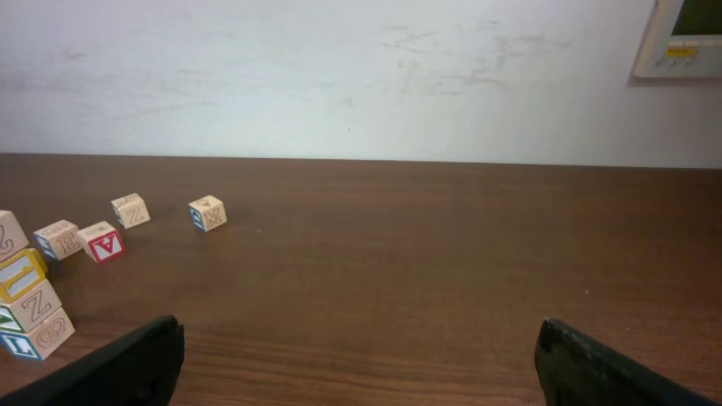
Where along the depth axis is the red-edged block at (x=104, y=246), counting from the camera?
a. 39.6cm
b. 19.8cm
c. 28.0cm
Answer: a.
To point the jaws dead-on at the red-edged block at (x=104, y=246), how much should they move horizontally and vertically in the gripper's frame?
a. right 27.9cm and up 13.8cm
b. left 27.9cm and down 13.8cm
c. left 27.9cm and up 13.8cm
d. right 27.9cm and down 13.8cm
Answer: b.
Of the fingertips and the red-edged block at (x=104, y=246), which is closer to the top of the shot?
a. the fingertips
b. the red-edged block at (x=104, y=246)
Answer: b.
